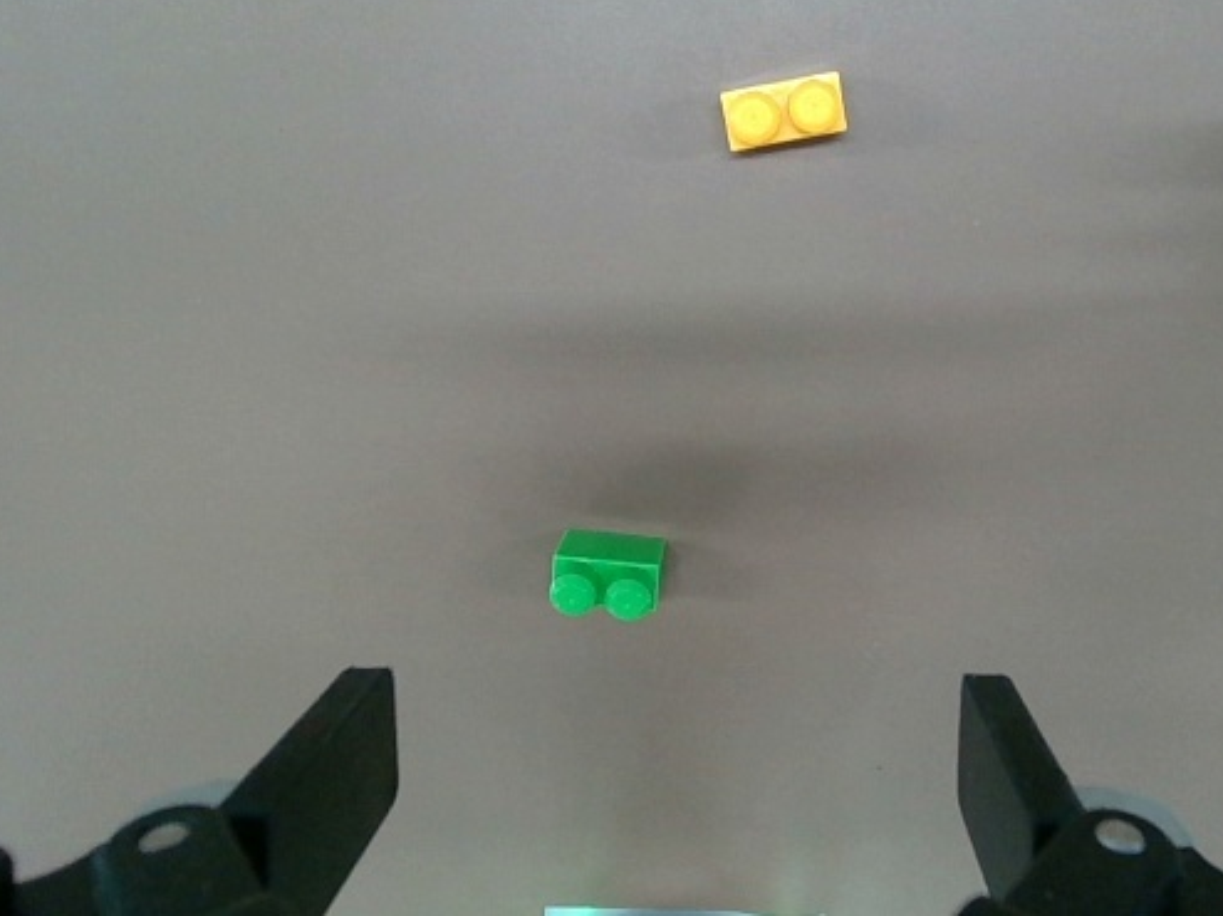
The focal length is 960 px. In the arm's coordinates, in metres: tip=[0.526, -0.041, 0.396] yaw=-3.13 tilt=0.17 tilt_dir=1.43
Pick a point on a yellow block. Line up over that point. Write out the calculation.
Yellow block: at (798, 110)
Spot straight below the gripper: (741, 270)
Offset right in the image ~ 0.032 m
Offset up in the image ~ 0.088 m
Image right, in the arm's axes = (cos(yaw), sin(yaw)) = (cos(-3.13), sin(-3.13)) = (-1.000, -0.012)
Image up, in the arm's axes = (-sin(yaw), cos(yaw)) = (0.012, -1.000)
Move = offset right * image right + offset up * image up = 0.032 * (-1.000, -0.012) + 0.088 * (0.012, -1.000) = (-0.031, -0.088) m
Goal = tip + move = (0.526, -0.041) + (-0.031, -0.088) = (0.495, -0.129) m
Length of the move = sqrt((-0.031)**2 + (-0.088)**2) = 0.093 m
Already lined up (within 0.02 m)? 0.093 >= 0.02, so no
